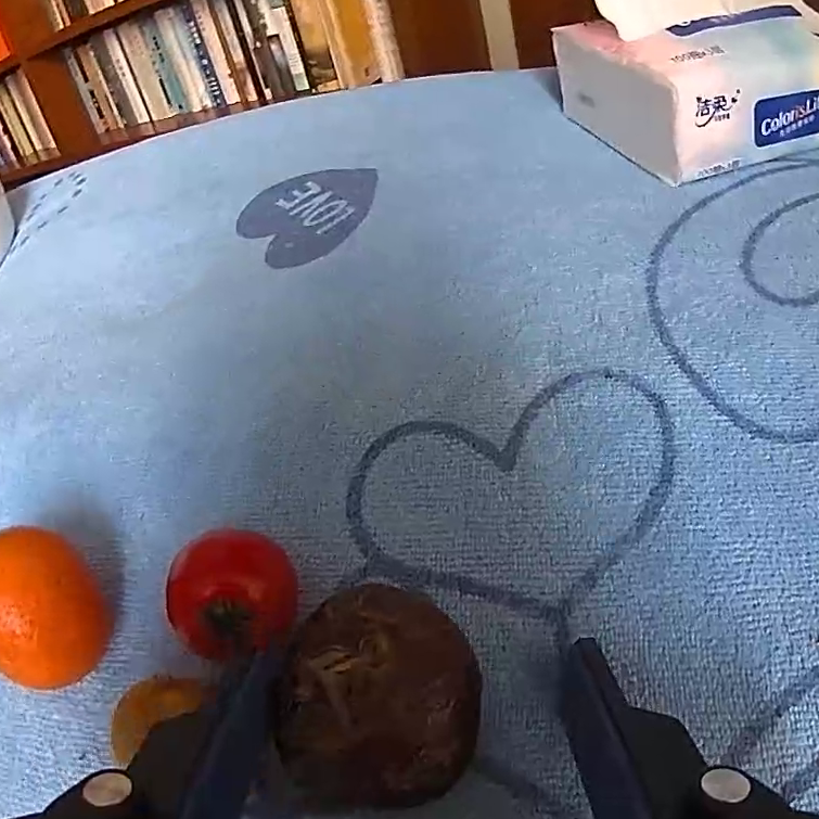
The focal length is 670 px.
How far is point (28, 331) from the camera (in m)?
0.247
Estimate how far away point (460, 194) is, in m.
0.237
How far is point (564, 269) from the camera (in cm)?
19.5
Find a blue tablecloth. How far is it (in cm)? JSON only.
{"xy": [805, 533], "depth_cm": 12.7}
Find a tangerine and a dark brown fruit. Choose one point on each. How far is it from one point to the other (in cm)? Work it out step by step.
Tangerine: pixel (32, 605), depth ≈ 12.3 cm
Dark brown fruit: pixel (384, 701), depth ≈ 10.7 cm
Difference across the image ≈ 7.7 cm
Depth difference = 12.3 - 10.7 = 1.6 cm
Total distance = √(difference across the image² + depth difference²) = √(7.7² + 1.6²) = 7.9 cm
